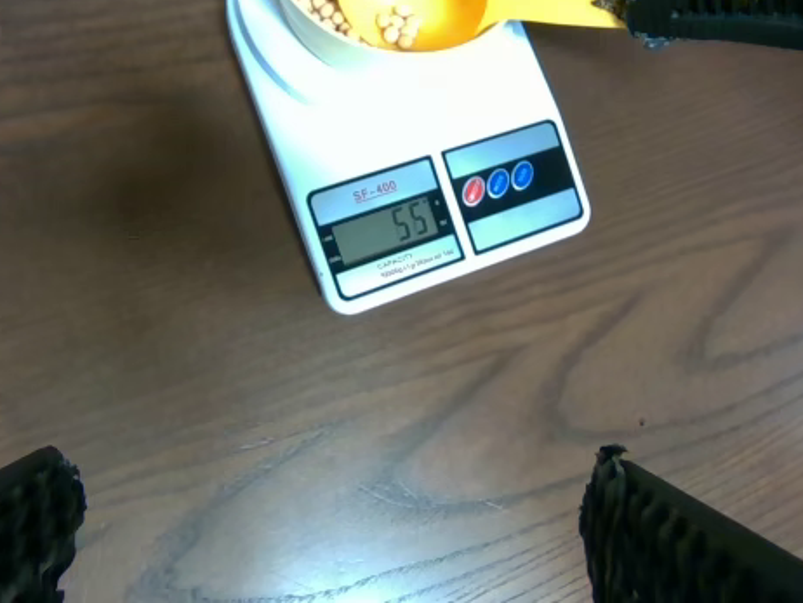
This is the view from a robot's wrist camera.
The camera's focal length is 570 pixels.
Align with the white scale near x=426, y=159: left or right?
Right.
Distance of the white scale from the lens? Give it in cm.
Approx. 28.3cm.
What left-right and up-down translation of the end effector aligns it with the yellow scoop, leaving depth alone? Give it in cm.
4.8cm right, 7.3cm up.
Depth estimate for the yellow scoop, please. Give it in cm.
Approx. 24.1cm.
